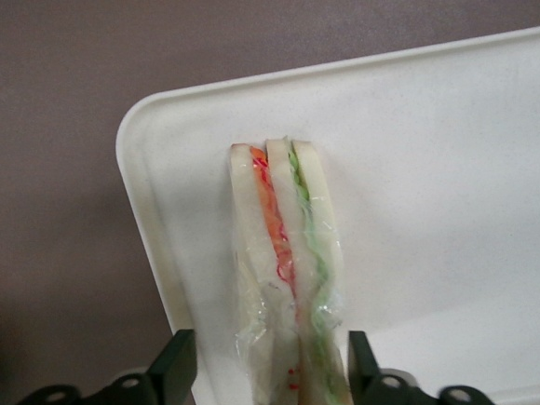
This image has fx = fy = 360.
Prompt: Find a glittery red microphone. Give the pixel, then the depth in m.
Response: glittery red microphone not found

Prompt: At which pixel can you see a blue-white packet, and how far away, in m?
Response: not in the image

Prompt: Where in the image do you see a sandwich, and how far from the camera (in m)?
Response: (x=287, y=289), 0.16 metres

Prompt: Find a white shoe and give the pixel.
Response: not in view

